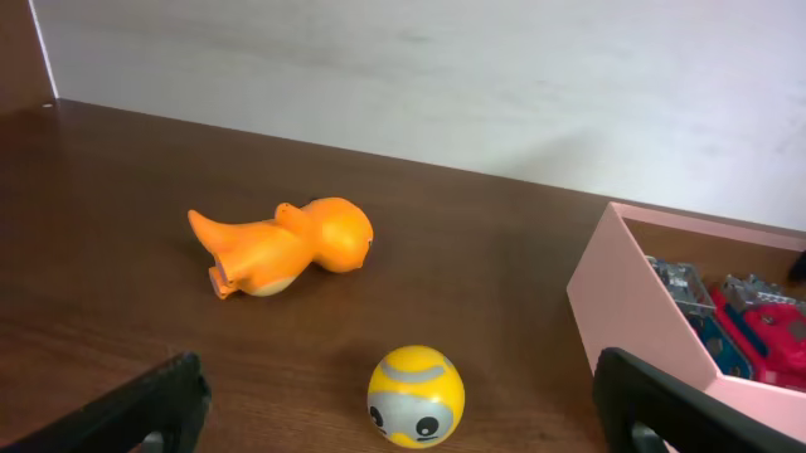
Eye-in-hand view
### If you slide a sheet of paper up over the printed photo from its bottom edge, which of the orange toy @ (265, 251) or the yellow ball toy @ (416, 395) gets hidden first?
the yellow ball toy

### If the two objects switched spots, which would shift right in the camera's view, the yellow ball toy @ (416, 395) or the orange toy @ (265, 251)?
the orange toy

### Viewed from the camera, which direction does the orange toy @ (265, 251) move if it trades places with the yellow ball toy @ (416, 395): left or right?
right

